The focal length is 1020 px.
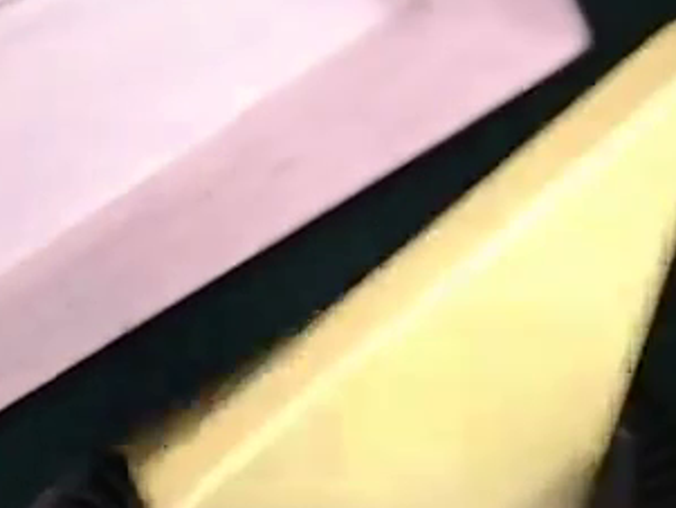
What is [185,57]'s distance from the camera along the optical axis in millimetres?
99

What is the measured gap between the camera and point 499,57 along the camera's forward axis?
0.325 feet

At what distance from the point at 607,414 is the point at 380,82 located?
43 millimetres

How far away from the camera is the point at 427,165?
0.361 ft

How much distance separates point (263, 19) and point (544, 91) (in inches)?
1.19

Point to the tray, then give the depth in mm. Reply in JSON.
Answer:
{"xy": [367, 100], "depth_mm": 101}

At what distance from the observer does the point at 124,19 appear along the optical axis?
97mm

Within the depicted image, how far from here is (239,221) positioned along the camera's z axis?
0.106 metres

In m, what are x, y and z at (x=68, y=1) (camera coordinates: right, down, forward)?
(-0.025, -0.024, 0.097)

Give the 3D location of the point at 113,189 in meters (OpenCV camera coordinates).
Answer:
(-0.023, -0.007, 0.105)

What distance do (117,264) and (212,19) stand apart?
1.10 inches

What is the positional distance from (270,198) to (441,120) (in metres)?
0.019

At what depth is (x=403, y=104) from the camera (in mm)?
101

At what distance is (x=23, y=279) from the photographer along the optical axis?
0.358ft

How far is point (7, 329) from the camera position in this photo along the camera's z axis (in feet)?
0.363

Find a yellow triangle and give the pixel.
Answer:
(479, 347)
